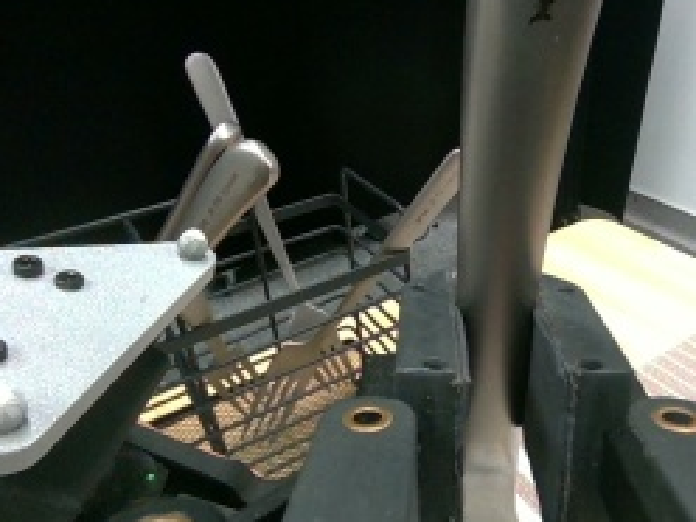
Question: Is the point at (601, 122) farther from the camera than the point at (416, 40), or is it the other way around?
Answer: It's the point at (601, 122).

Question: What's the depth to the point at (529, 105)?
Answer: Depth: 2.7 in.

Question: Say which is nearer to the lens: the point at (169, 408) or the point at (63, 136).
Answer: It's the point at (169, 408).

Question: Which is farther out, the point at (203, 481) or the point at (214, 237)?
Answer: That's the point at (214, 237).

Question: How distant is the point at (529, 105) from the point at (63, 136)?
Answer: About 32.7 in.

